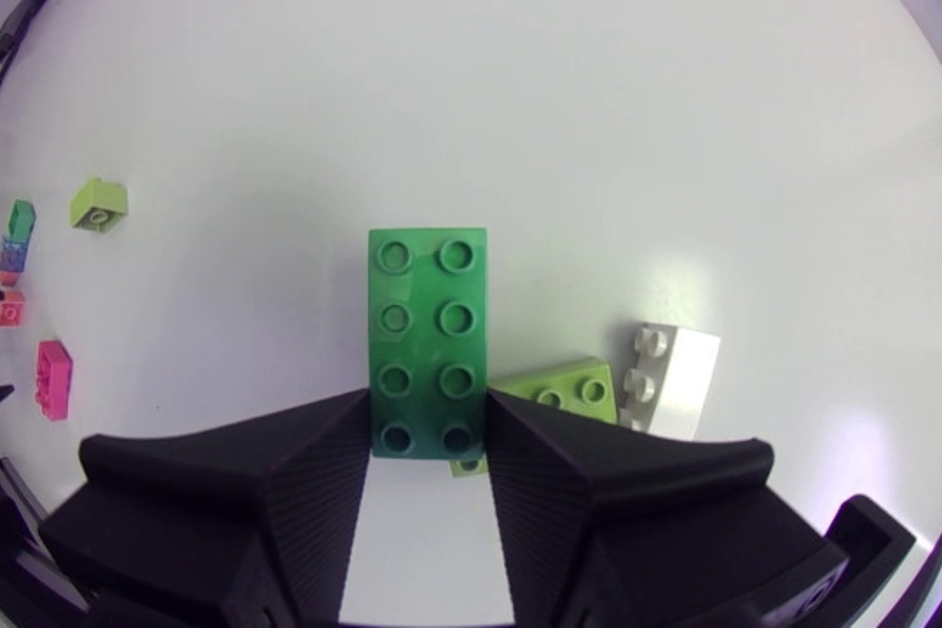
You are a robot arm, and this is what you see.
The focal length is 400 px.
Before the grasp: does the dark green long plastic brick @ (428, 314) fit within a 10 millimeters grip aperture? True or false?
=> False.
What's the length of the vector from the dark green long plastic brick @ (428, 314) to the lime brick @ (562, 388)?
=> 57 millimeters.
Estimate depth: the dark green long plastic brick @ (428, 314).
=> 107 millimeters.
Estimate the camera's range to the lime brick @ (562, 388).
=> 129 millimeters.
